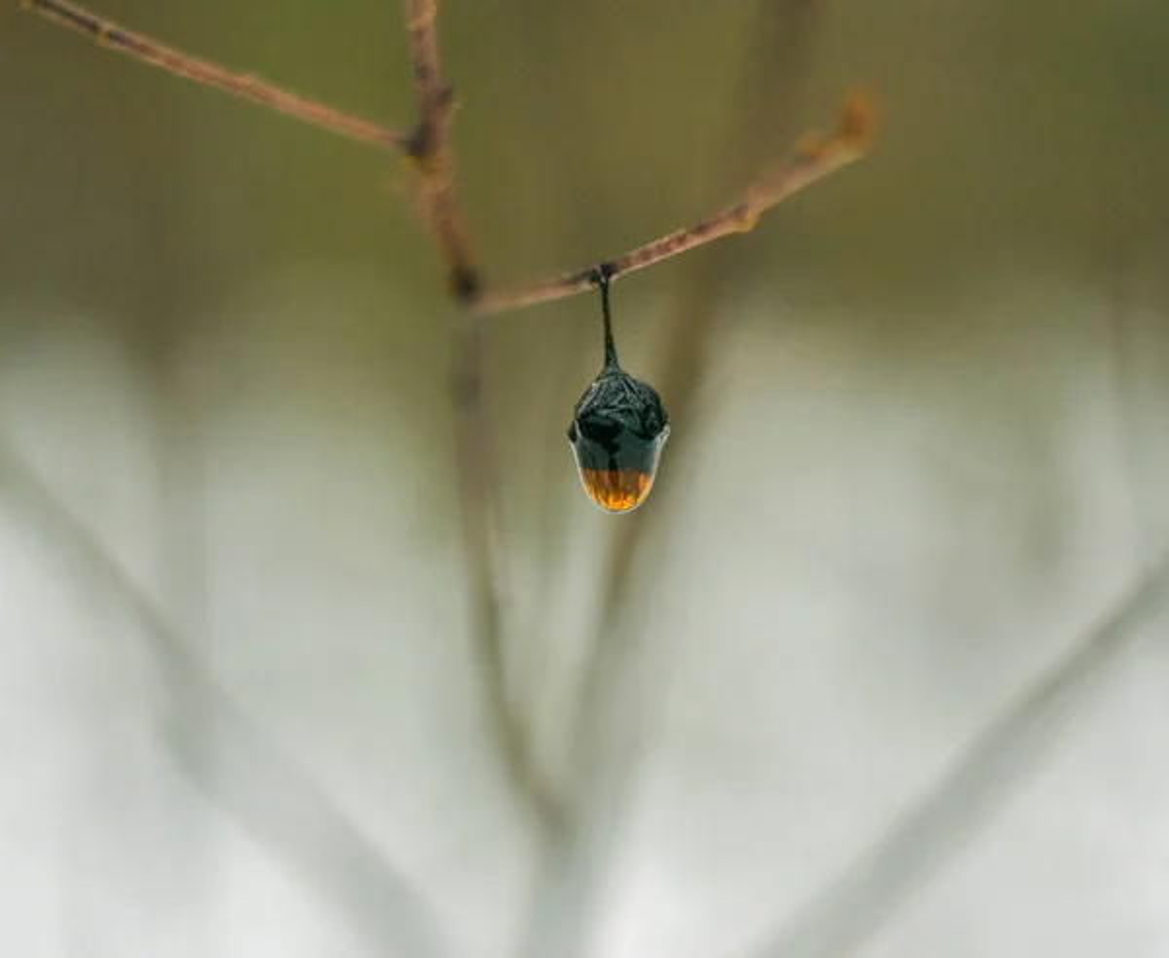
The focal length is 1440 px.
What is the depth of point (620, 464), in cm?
10.3
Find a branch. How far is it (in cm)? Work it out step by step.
Location: (725, 221)
Endpoints: (484, 314), (873, 131)
Apparent span = √((873 − 484)² + (314 − 131)²) = 430 px
Physical span ≈ 2.5 cm
Depth = focal length × physical span ÷ apparent span = 1440 × 2.5 ÷ 430 = 8.4 cm
